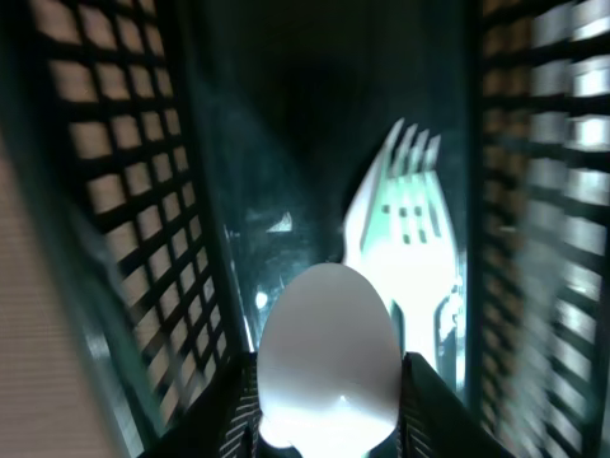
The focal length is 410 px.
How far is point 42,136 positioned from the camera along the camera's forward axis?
0.081m

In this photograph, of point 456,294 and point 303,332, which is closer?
point 303,332

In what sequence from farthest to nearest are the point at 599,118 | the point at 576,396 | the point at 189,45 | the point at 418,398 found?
1. the point at 189,45
2. the point at 576,396
3. the point at 599,118
4. the point at 418,398

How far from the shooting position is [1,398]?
0.204 metres

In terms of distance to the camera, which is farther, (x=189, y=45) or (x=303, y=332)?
(x=189, y=45)

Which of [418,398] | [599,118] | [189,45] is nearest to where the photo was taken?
[418,398]

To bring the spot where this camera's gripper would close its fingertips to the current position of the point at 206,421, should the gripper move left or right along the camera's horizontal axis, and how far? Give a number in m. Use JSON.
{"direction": "left", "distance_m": 0.019}

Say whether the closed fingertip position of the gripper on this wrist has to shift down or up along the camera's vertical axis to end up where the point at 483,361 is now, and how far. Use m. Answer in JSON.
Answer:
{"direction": "down", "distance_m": 0.024}

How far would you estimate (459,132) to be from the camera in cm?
15.3

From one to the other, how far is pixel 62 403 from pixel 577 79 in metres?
0.246

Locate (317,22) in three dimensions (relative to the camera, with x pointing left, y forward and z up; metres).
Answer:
(-0.004, 0.142, 0.071)

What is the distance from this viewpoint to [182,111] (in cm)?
14.3

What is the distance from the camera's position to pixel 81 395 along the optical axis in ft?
0.665

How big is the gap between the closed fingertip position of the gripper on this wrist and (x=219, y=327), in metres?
0.070

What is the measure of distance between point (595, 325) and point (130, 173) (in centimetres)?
12.6

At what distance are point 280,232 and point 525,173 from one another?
3.59 inches

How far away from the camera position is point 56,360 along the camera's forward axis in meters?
0.196

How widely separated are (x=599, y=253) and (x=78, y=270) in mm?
119

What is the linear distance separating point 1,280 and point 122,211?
120 mm

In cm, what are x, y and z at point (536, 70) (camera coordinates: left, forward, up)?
(-6.5, 11.2, 4.4)

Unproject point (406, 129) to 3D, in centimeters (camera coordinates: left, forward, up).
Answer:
(-3.8, 15.3, 3.7)

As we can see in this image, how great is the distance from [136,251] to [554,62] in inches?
4.68

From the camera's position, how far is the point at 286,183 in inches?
6.34

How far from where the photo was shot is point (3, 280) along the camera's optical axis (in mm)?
183

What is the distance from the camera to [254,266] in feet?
0.567

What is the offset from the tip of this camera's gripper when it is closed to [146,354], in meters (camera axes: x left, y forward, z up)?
(0.044, 0.013, 0.002)

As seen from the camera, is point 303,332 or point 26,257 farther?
point 26,257
